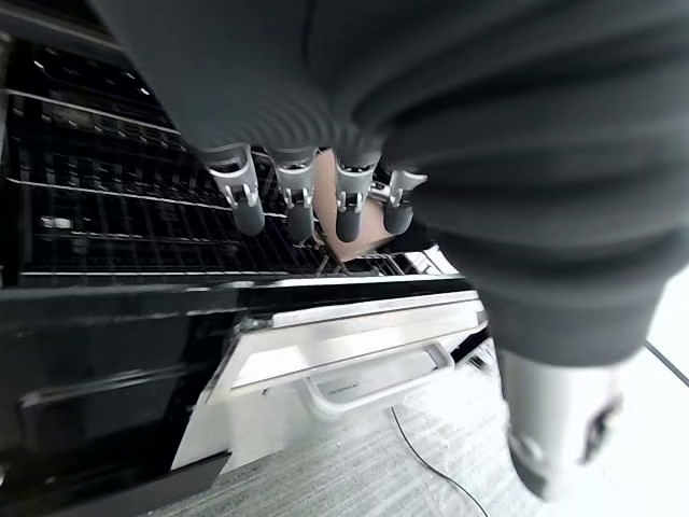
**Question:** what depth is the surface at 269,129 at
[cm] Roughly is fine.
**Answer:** approx. 8 centimeters

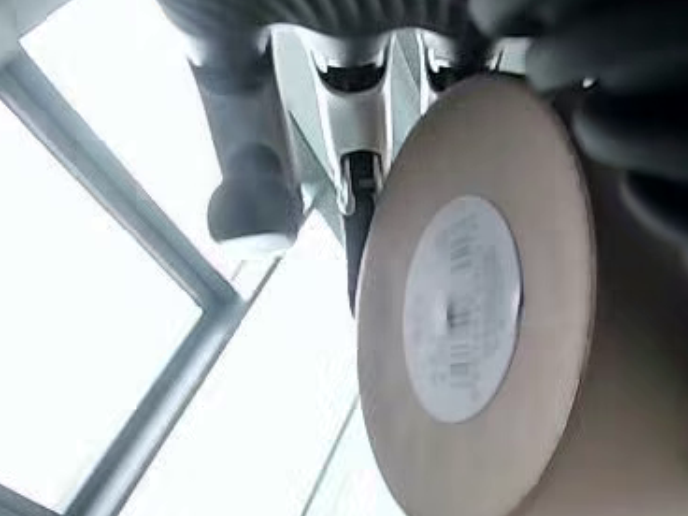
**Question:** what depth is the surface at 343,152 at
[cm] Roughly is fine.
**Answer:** approx. 14 centimeters

